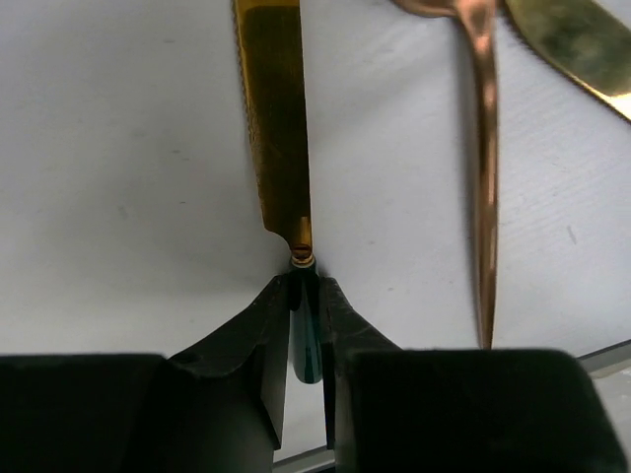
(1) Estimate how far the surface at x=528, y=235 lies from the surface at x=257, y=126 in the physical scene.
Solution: Approximately 0.105 m.
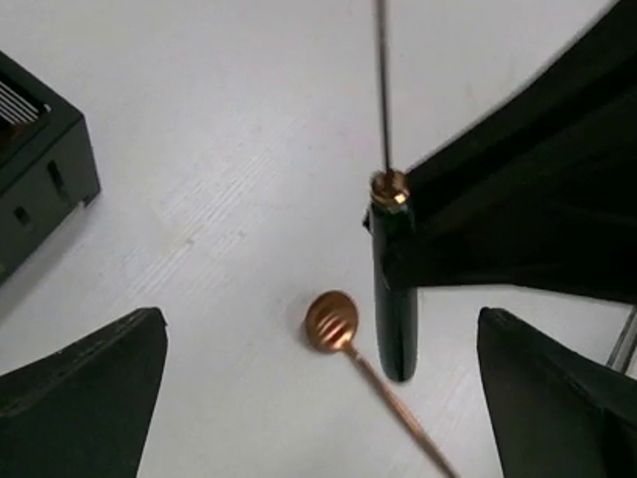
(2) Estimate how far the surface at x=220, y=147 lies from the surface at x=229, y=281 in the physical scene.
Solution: Approximately 0.115 m.
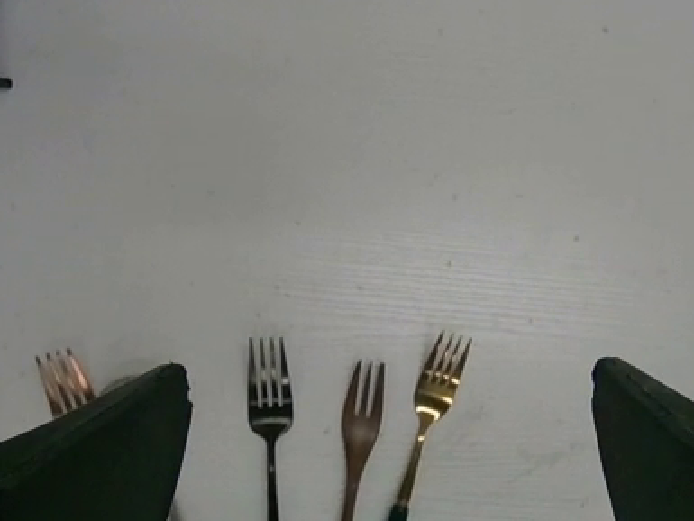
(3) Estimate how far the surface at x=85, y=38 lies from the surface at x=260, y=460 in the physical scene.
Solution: Approximately 0.291 m.
